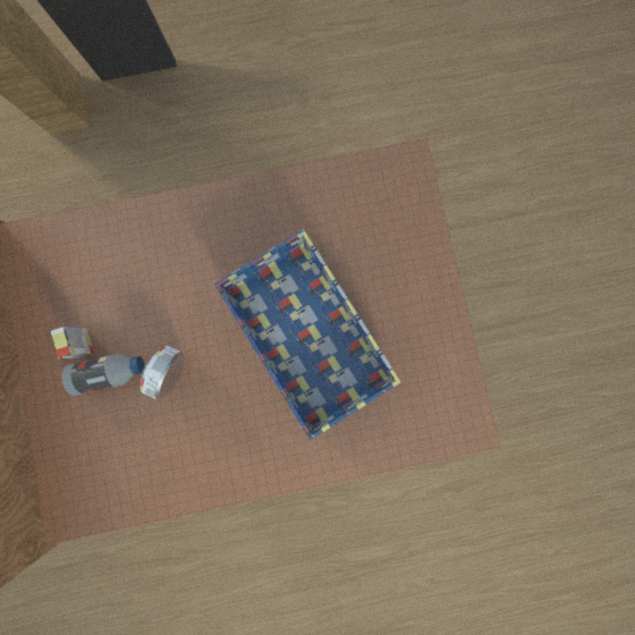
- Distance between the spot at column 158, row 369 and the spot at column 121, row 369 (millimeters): 84 mm
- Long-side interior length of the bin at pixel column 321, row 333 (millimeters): 275 mm
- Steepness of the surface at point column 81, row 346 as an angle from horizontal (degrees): 90 deg
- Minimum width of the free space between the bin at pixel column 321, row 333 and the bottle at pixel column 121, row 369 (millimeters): 180 mm
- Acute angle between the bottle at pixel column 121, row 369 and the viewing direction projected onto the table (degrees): 76 deg
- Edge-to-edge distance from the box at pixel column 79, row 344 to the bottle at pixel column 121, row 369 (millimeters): 9 mm
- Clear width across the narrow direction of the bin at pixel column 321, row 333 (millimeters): 155 mm
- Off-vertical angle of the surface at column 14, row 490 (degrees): 0 deg
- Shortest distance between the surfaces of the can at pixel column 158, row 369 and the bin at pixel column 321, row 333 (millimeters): 111 mm
